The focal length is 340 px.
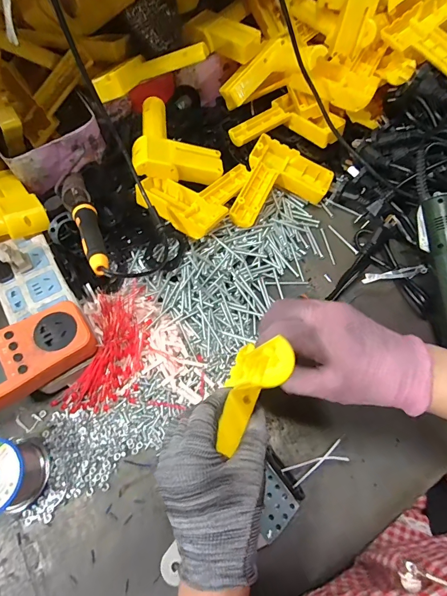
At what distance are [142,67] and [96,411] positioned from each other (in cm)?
45.9

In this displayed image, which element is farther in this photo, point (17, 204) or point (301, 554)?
point (17, 204)

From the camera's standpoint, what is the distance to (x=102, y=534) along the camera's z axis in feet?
1.09

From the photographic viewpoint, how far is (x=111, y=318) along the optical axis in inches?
15.45

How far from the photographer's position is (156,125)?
1.525ft

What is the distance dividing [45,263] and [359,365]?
37.7 cm

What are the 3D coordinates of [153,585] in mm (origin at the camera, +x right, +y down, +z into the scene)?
(-64, 265, 315)

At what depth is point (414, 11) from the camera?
18.08 inches

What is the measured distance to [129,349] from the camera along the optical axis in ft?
1.28

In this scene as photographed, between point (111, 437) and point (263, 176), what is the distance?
37.5cm

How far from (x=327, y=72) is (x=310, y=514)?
1.852ft

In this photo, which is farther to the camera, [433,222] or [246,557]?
[433,222]

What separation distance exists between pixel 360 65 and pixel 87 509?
66.5cm

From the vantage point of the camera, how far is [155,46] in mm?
548

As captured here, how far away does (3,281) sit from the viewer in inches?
16.12

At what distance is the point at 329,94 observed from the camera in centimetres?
47.2

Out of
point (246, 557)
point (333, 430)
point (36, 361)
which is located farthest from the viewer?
point (333, 430)

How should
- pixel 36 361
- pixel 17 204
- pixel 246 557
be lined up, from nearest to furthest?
pixel 246 557 < pixel 36 361 < pixel 17 204

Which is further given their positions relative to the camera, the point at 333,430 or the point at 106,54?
the point at 106,54

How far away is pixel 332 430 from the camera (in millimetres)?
375

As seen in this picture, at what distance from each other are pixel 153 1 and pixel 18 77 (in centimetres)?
26.7

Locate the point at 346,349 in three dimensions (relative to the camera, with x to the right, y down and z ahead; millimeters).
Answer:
(88, 37, 246)

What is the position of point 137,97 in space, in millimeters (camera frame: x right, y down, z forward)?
(-127, -295, 504)
